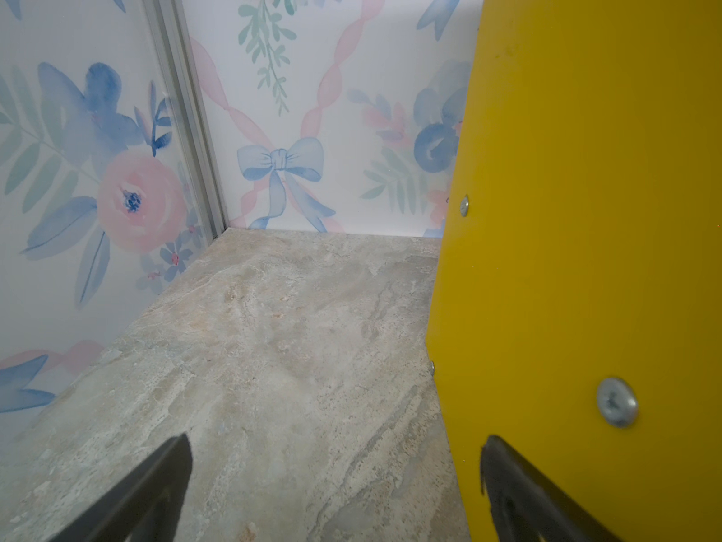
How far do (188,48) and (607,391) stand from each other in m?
0.54

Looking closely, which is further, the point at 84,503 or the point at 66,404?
the point at 66,404

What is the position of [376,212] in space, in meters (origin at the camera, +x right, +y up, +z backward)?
(0.022, 0.087, -0.499)

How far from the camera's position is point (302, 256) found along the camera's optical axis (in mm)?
421

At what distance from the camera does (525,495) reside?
2.95 inches

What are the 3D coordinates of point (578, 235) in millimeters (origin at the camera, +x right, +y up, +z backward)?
(63, 10, -95)

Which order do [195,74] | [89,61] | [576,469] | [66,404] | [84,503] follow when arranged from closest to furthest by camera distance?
[576,469]
[84,503]
[66,404]
[89,61]
[195,74]

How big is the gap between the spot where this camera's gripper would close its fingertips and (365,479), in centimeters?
12.2

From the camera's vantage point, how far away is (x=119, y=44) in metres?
0.33

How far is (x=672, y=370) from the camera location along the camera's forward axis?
68 mm

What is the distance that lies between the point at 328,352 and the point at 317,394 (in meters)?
0.04

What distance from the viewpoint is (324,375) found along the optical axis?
10.05 inches

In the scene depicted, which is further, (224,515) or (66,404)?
(66,404)

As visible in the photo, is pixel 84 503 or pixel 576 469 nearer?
pixel 576 469

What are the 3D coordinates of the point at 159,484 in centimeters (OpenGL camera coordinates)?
(-5.1, -5.1, -7.1)

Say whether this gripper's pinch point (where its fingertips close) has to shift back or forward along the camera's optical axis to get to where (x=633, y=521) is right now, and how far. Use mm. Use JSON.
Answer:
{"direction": "back", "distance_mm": 17}

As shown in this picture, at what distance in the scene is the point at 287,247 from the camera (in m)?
0.44

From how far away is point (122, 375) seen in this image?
0.810 ft

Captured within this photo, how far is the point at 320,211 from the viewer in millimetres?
507

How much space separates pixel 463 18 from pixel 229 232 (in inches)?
16.32

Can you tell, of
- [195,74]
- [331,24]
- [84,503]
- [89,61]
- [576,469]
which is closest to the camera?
[576,469]

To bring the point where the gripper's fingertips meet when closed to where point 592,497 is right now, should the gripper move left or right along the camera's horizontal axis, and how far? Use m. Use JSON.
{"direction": "right", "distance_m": 0.071}

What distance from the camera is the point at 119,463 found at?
0.621 feet

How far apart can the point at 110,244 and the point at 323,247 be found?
0.858 ft

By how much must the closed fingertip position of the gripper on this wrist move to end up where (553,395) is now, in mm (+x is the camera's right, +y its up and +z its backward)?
(71, 15, -11)

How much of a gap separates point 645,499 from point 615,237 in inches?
2.23

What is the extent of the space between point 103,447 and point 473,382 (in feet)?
0.83
